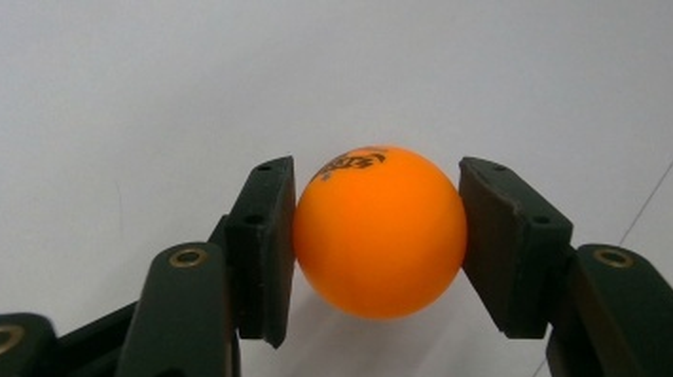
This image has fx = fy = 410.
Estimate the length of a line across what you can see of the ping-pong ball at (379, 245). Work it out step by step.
Physical size ≈ 4.3 cm
Edge pixels: (379, 146), (379, 317)
Size in the image = 317 - 146 = 171 px
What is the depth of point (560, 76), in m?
0.176
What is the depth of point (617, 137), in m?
0.166
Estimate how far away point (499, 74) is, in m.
0.174
